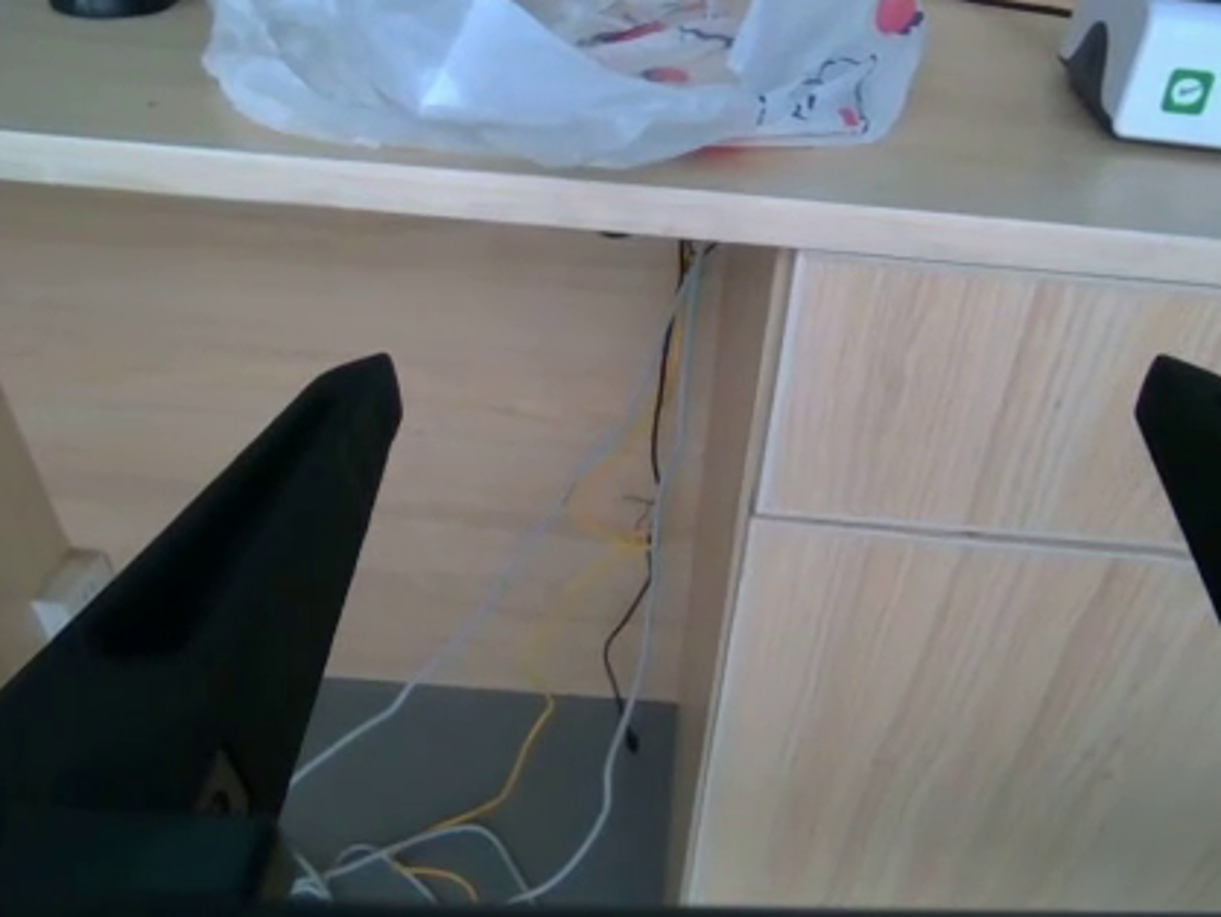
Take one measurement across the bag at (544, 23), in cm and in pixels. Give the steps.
True size ≈ 28.4 cm
Edge pixels: (214, 23), (921, 23)
Size in pixels = 921 - 214 = 707 px
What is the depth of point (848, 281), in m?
0.352
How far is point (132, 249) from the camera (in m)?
0.841
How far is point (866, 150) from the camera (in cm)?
36.6
